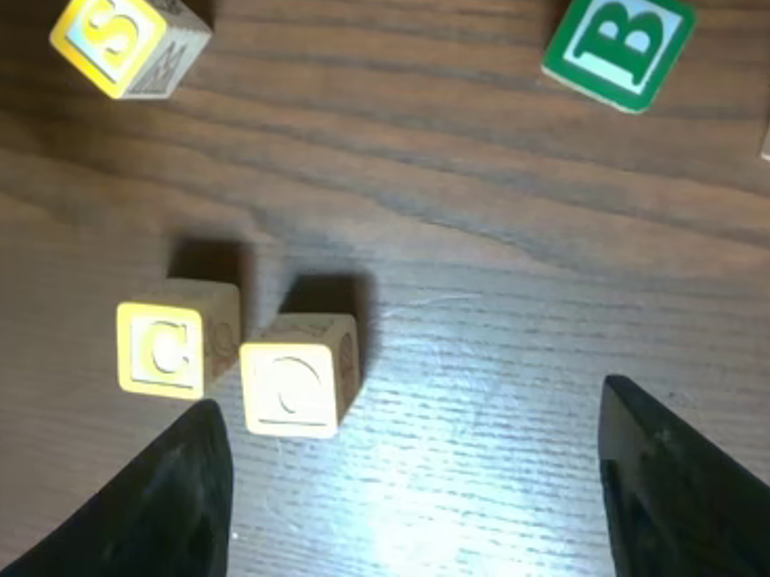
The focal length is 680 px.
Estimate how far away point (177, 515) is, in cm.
7.4
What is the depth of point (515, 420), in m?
0.228
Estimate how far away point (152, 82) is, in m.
0.219
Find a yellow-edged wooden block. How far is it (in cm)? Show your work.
Location: (301, 364)
Endpoints: (301, 315), (301, 437)
Apparent span = 437 − 315 = 122 px
Physical span ≈ 3.8 cm
Distance from the camera = focal length × physical span ÷ apparent span = 680 × 3.8 ÷ 122 = 21.2 cm
